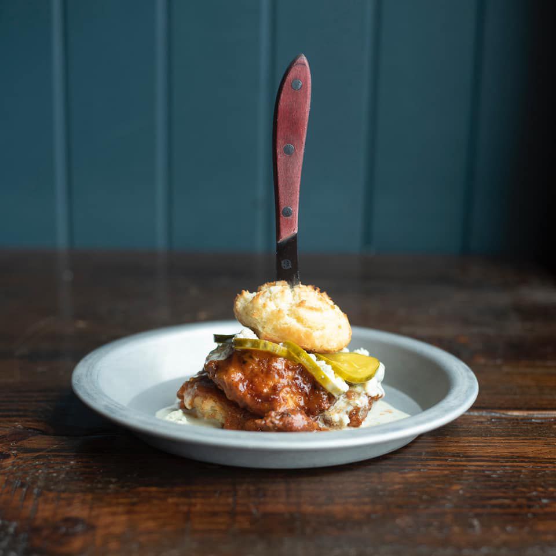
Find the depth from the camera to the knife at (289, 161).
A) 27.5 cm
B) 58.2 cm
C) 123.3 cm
B

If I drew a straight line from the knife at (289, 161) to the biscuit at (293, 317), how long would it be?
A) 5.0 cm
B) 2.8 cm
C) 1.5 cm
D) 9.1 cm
D

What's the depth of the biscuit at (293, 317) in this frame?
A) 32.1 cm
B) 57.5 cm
B

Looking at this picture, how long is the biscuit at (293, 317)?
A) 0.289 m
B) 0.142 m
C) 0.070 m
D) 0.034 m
C

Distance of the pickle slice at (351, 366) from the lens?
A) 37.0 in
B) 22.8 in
B

